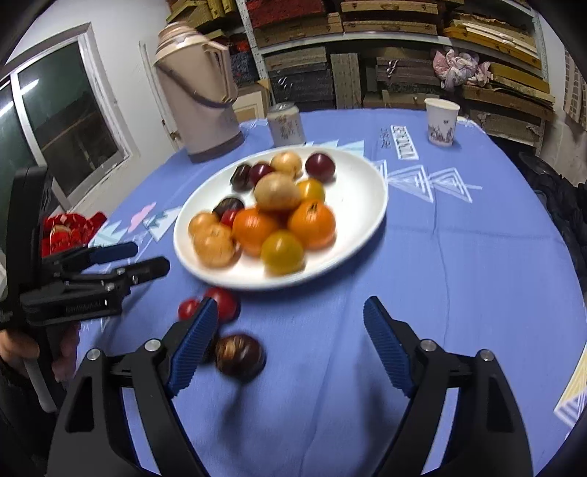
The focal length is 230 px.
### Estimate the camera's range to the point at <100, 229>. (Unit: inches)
15.6 in.

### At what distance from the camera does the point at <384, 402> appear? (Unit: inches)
4.6 in.

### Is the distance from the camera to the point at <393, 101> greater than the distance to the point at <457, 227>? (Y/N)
Y.

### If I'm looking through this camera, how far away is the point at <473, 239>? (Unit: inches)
7.3 in.

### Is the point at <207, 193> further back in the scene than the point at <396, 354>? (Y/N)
Y.

